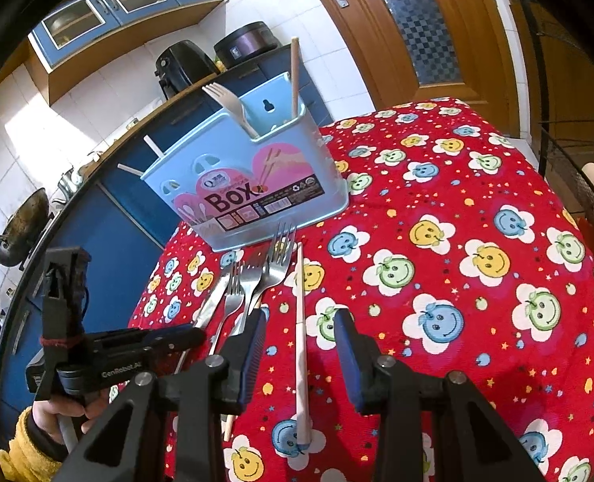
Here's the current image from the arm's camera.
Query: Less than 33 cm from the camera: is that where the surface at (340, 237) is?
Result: yes
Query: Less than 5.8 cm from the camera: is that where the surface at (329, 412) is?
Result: no
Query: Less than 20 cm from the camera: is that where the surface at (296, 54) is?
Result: yes
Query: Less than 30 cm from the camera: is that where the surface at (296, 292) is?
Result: yes
